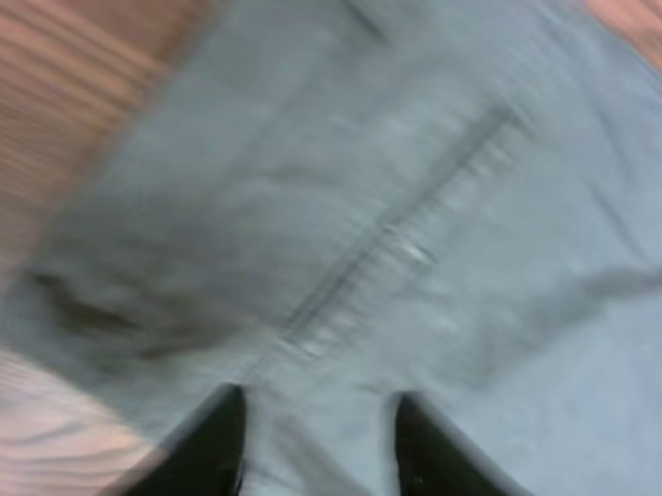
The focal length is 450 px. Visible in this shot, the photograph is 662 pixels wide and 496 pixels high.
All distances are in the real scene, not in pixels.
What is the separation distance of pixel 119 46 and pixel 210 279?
0.097 meters

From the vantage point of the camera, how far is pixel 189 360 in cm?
20.7

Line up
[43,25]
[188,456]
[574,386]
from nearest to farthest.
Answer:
[188,456]
[43,25]
[574,386]

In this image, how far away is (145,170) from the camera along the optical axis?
6.94 inches

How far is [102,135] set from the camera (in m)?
0.169

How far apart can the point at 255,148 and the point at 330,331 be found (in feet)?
0.305

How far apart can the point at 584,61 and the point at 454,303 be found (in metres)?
0.124

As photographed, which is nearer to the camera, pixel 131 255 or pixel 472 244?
pixel 131 255

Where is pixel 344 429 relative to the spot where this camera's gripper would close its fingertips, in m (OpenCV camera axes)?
(0.010, 0.062, 0.142)

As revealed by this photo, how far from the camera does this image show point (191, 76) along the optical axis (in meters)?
0.169

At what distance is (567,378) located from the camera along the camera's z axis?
0.256 meters

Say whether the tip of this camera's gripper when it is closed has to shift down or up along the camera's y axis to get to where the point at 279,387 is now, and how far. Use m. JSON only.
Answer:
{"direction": "down", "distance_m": 0.035}

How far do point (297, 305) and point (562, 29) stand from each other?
0.166 m

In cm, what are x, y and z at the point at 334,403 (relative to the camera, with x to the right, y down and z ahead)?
(0.2, 8.0, 23.1)

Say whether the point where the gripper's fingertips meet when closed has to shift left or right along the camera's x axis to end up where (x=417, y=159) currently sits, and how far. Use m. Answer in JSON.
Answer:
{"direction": "right", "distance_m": 0.040}

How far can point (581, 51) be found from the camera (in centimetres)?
19.5

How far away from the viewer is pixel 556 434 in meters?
0.270

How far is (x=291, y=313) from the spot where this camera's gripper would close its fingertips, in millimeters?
115

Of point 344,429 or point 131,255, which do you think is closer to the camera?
point 131,255

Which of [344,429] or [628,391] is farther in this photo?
[628,391]

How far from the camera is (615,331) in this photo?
0.252m

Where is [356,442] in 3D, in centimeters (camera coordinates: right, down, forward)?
(1.4, 10.6, 24.2)

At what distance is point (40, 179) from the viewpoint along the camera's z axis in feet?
0.558

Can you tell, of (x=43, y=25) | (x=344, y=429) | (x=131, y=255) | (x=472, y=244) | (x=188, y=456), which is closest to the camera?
(x=188, y=456)

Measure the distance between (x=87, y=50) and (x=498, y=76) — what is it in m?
0.163

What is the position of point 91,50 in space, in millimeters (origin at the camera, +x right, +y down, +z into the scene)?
(-87, -72, 160)

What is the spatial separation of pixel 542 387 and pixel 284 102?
210mm
